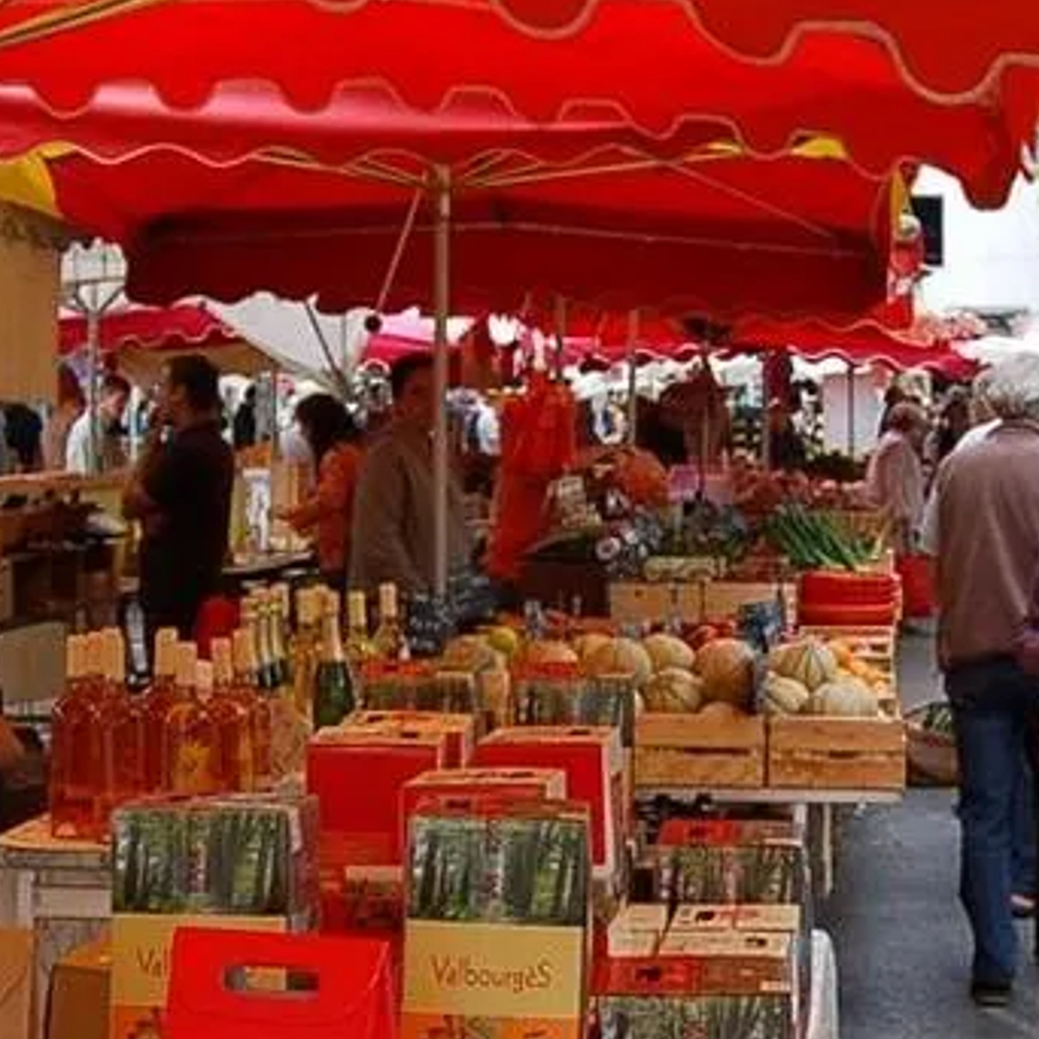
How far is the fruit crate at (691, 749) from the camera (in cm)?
625.8
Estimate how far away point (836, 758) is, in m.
6.262
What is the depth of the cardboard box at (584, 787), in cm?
409.4
